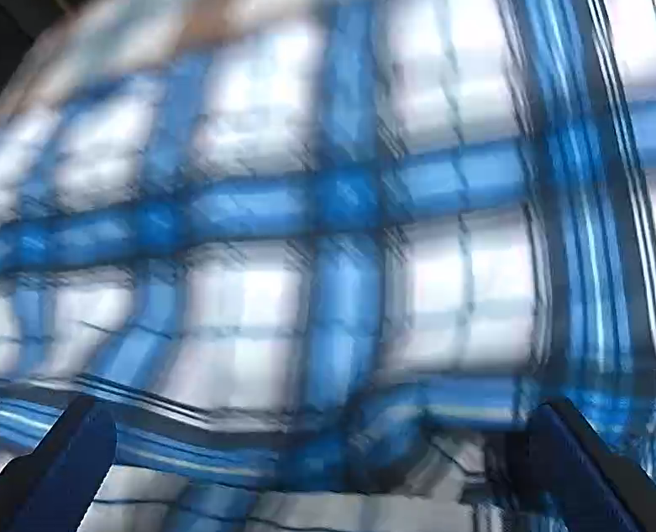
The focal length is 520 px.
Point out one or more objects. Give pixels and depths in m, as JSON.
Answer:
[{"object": "plaid cloth", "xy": [395, 217], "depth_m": 0.188}]

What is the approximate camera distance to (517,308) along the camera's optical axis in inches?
6.16

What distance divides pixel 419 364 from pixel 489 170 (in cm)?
7.8

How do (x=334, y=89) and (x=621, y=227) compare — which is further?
(x=334, y=89)

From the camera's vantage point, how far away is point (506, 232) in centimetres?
17.0

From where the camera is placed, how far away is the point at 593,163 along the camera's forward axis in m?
0.17

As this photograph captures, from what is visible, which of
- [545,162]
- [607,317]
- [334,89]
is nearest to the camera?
[607,317]

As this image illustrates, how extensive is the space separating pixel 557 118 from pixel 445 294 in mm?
86

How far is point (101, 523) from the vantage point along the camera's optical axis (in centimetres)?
17.1

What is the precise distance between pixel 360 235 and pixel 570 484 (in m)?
0.12

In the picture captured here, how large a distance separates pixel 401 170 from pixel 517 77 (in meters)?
0.07

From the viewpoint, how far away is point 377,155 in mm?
204

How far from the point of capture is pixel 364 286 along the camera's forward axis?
0.587ft

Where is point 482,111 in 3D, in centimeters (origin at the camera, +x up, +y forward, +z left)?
(6.3, 19.9, -6.4)

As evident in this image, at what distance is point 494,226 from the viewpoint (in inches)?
6.80

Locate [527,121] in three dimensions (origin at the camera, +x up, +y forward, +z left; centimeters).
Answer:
(5.7, 18.8, -7.9)

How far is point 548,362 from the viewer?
0.14m

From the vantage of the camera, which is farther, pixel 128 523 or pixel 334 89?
pixel 334 89
